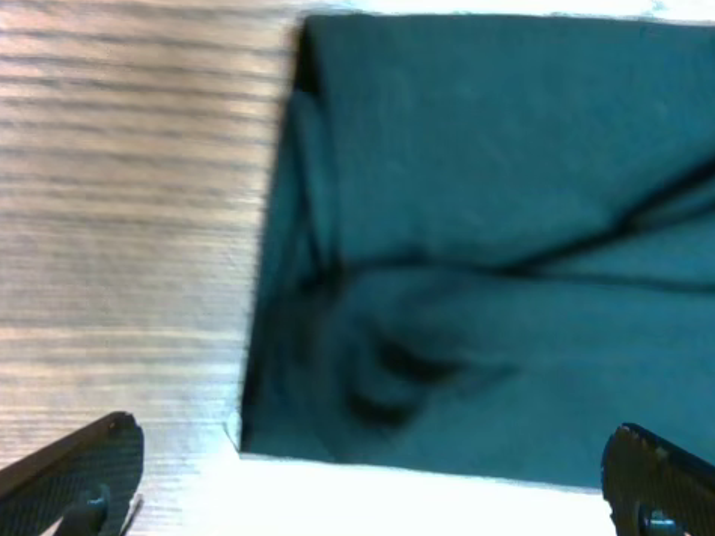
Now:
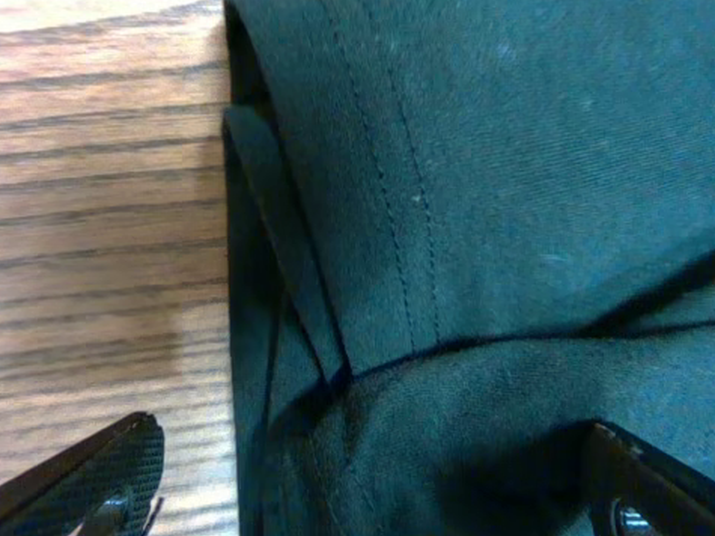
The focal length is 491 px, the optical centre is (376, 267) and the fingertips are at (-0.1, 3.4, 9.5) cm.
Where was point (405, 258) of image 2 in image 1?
[382, 200]
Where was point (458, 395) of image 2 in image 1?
[402, 295]
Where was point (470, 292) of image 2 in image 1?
[420, 230]
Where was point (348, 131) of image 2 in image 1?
[366, 123]
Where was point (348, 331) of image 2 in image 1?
[340, 241]
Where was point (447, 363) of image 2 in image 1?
[399, 274]
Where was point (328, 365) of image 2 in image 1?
[325, 260]
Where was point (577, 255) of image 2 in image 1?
[490, 221]
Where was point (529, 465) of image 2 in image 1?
[437, 347]
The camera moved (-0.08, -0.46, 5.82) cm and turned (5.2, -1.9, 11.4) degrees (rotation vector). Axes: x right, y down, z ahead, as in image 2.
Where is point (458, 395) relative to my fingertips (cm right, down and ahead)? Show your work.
In image 1: (402, 295)
Lens distortion: small
With the camera's turn undone = (402, 295) rotated by (-5.2, 1.9, -11.4) degrees = (428, 332)
Shift in y = 332 - 395 = -63 px
Pixels from centre = 332 - 267 = 65 px
Depth = (focal length * move down - pixels from centre * move ahead) / shift = (491 * (-0.46) - 65 * 5.82) / (-63) = (-225.86 - 378.3) / (-63) = -604.16 / (-63) = 9.6 cm
Right of the camera = (x - centre x) * depth / focal length = (458 - 376) * 9.6 / 491 = 1.6 cm
Down from the camera = (y - centre y) * depth / focal length = (395 - 267) * 9.6 / 491 = 2.5 cm
Offset = (right, down, depth) - fingertips = (1.6, 2.5, 9.6) - (-0.1, 3.4, 9.5) = (1.7, -0.9, 0.1) cm
Between the fingers? yes
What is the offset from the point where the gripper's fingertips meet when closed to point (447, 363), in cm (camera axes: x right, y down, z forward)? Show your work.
In image 1: (399, 274)
Lens distortion: small
With the camera's turn undone = (399, 274) rotated by (-5.2, 1.9, -11.4) degrees = (421, 312)
Shift in y = 312 - 363 = -51 px
Pixels from centre = 312 - 267 = 45 px
Depth = (focal length * move down - pixels from centre * move ahead) / shift = (491 * (-0.46) - 45 * 5.82) / (-51) = (-225.86 - 261.9) / (-51) = -487.76 / (-51) = 9.6 cm
Right of the camera = (x - centre x) * depth / focal length = (447 - 376) * 9.6 / 491 = 1.4 cm
Down from the camera = (y - centre y) * depth / focal length = (363 - 267) * 9.6 / 491 = 1.9 cm
Offset = (right, down, depth) - fingertips = (1.4, 1.9, 9.6) - (-0.1, 3.4, 9.5) = (1.5, -1.5, 0.1) cm
Between the fingers? maybe
